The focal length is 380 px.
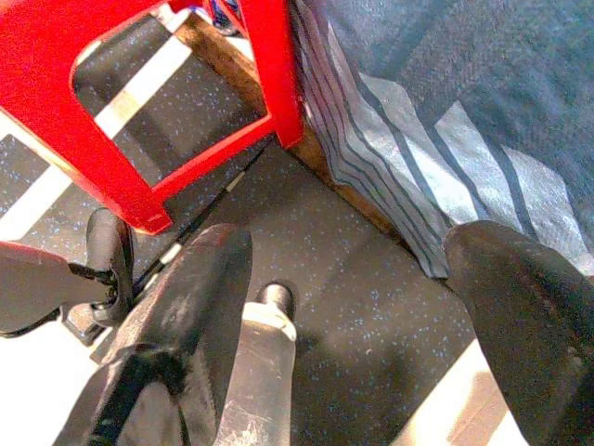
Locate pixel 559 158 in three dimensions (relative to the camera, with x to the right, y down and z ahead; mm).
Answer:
(169, -38, 236)

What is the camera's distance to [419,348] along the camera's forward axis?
24.28 inches

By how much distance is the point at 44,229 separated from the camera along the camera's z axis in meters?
0.633

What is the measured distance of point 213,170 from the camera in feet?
2.063

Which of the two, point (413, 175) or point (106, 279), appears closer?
point (413, 175)

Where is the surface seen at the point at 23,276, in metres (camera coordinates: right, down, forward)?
(-0.274, 0.060, 0.373)

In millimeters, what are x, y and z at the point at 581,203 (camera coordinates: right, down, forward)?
(192, -9, 247)

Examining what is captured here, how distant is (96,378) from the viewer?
5.6cm

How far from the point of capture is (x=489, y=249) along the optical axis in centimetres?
8.1

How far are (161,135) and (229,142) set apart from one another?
0.514 feet

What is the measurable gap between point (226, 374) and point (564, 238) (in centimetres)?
29.6

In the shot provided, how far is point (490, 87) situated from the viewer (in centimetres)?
23.6

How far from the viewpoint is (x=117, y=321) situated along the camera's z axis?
59.0 cm

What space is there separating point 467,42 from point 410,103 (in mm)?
77

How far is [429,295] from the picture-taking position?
0.625 meters

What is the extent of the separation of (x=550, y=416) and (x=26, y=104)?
1.201ft

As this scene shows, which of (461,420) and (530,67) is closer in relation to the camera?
(530,67)

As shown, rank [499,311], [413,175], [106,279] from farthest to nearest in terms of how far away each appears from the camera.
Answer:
[106,279] > [413,175] > [499,311]

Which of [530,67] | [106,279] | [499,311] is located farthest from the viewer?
[106,279]

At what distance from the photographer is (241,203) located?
2.089 feet

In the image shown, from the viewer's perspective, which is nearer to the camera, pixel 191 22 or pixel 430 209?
pixel 430 209

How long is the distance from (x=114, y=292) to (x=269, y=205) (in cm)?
27.7

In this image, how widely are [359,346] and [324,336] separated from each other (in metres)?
0.060
